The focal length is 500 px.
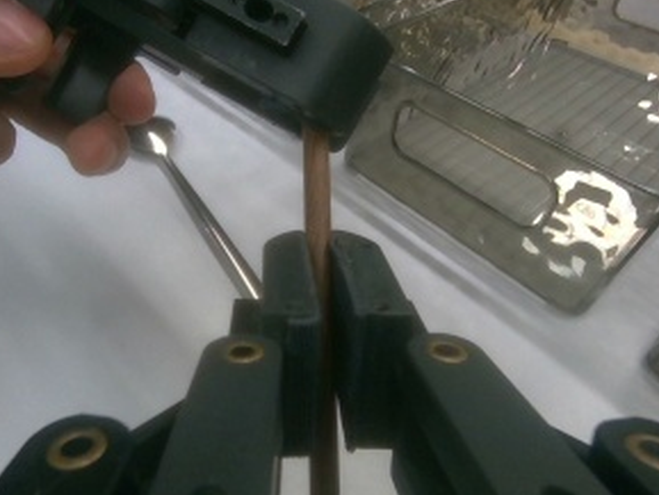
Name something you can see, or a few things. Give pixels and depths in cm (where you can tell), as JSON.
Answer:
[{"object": "metal spoon", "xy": [190, 208], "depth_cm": 26.6}, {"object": "chopstick", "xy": [315, 179]}]

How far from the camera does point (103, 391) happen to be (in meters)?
0.194

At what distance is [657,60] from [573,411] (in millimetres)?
311

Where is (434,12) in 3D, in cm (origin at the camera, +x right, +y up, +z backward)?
(5.8, 13.1, -28.1)

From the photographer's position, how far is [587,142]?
1.096 feet

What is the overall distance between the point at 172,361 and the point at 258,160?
0.139 metres

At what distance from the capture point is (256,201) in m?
0.275

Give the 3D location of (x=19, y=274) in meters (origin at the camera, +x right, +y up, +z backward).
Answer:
(-0.151, -0.013, -0.225)

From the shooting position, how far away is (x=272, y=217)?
26.9cm

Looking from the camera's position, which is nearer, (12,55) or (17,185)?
(12,55)

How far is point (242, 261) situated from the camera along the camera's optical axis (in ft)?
0.807

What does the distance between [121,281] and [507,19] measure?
12.26 inches

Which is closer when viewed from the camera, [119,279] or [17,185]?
[119,279]

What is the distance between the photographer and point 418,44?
0.288 m

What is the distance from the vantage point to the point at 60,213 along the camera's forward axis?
0.833ft

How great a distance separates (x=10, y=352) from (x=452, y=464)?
8.19 inches

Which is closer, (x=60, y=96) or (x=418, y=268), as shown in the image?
(x=60, y=96)

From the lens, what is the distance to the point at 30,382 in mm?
192
